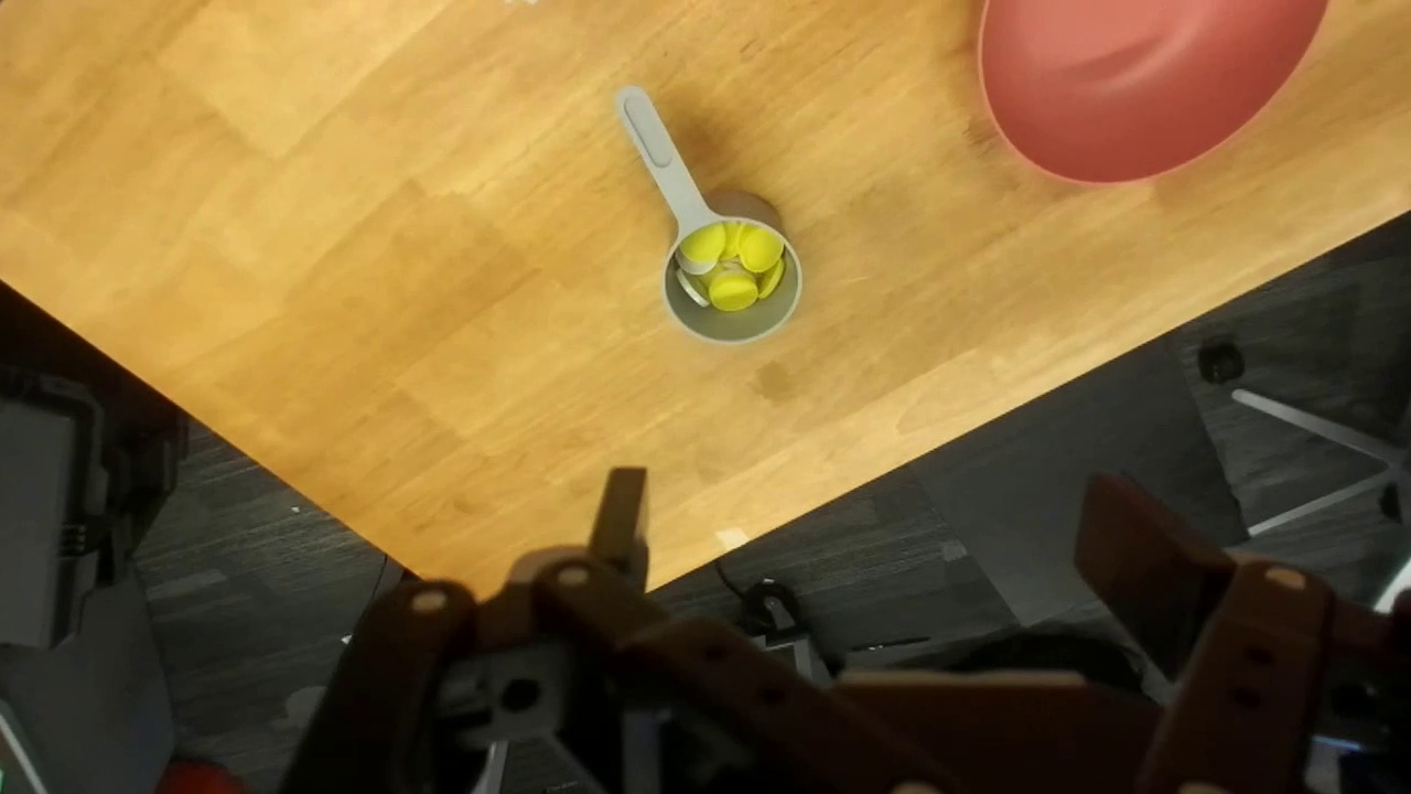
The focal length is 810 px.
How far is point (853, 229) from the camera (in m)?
0.533
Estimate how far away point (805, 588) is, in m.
1.817
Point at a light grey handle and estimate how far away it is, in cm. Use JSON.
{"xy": [644, 125], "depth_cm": 43.6}
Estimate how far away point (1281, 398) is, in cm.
151.1
